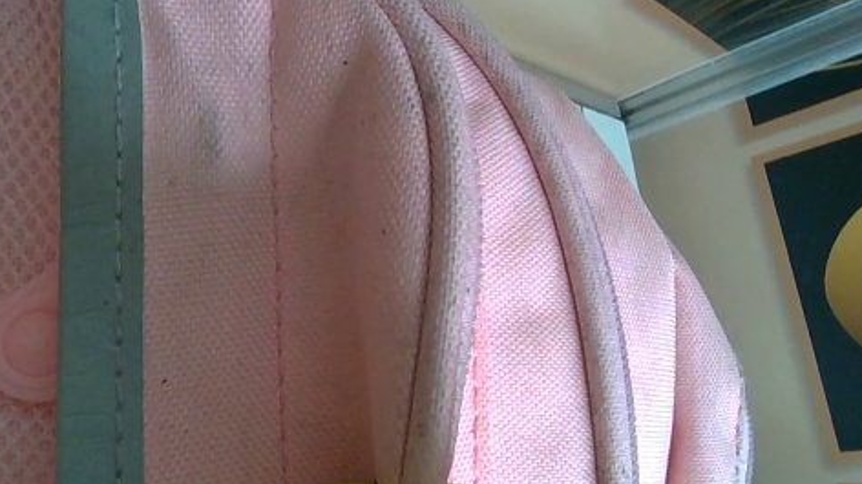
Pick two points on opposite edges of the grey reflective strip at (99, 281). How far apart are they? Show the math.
Actual size ~ 1.0 cm
Opposite edges: (61, 281), (141, 281)
Apparent size = 141 - 61 = 80 px
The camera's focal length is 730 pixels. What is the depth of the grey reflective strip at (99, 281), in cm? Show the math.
Depth = focal length * actual size / apparent size = 730 * 1.0 / 80 = 9.1 cm
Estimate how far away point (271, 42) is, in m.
0.11
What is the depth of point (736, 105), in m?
0.80
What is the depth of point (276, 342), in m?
0.10
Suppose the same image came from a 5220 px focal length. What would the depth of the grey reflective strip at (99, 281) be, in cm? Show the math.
Depth = focal length * actual size / apparent size = 5220 * 1.0 / 80 = 65.2 cm
